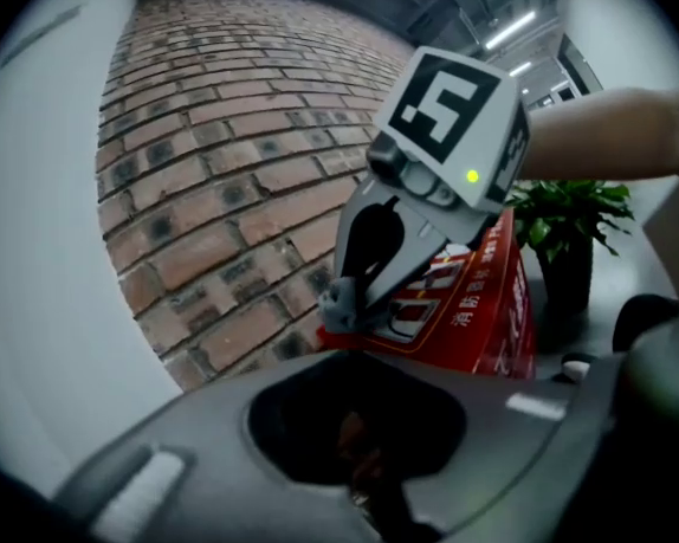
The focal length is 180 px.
Question: Which object, the surface at [293, 137] or the surface at [230, 277], has more distance to the camera?
Answer: The surface at [293, 137] is farther.

Question: Next, the distance between the surface at [293, 137] and the surface at [461, 236]. Give it in centimeters.
Answer: About 33.4 cm, straight-line.

Question: Could you check which is nearer to the camera, the surface at [275, 244] or the surface at [461, 236]?
Answer: Should be the surface at [461, 236].

Question: The surface at [399, 204] is further than the surface at [383, 162] by how much, in centimeters?
Answer: My estimate is 2.5 cm.

Question: What's the range from the camera to the surface at [385, 173], in centimeters?
Answer: The camera is 11.0 cm from the surface at [385, 173].

